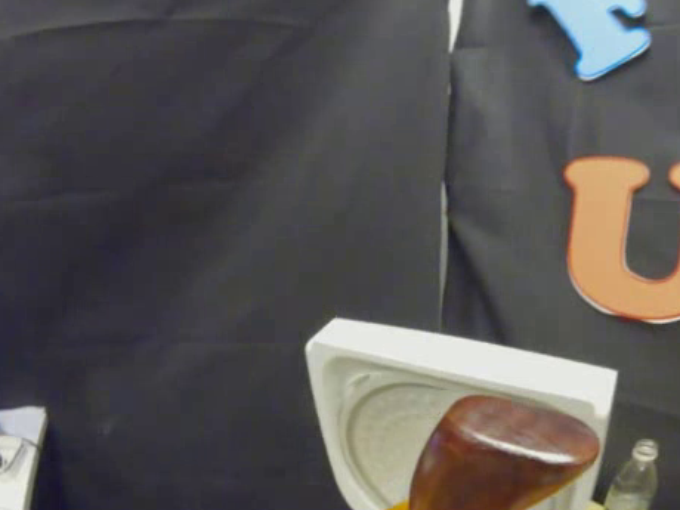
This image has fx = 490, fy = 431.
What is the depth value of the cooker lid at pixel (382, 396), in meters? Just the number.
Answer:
0.344
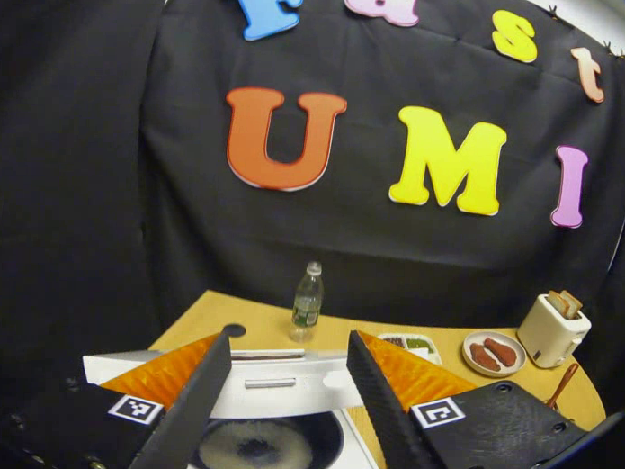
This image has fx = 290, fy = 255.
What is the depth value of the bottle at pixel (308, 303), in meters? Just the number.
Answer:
0.557
